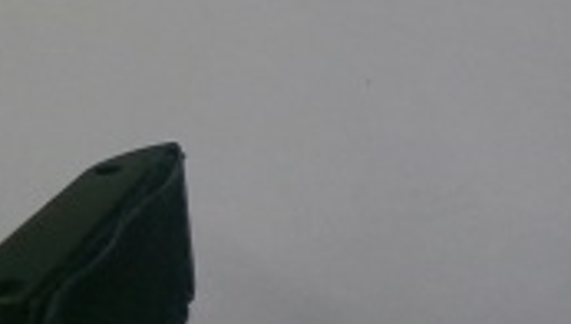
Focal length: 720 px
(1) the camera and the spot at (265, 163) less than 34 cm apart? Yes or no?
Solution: yes
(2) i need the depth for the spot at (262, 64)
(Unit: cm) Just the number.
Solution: 20.2
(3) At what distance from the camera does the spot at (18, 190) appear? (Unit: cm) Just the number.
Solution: 18.1
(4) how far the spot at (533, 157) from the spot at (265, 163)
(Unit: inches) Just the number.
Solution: 2.5
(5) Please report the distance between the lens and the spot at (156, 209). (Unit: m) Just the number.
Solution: 0.087
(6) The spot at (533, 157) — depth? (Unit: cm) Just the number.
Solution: 16.5
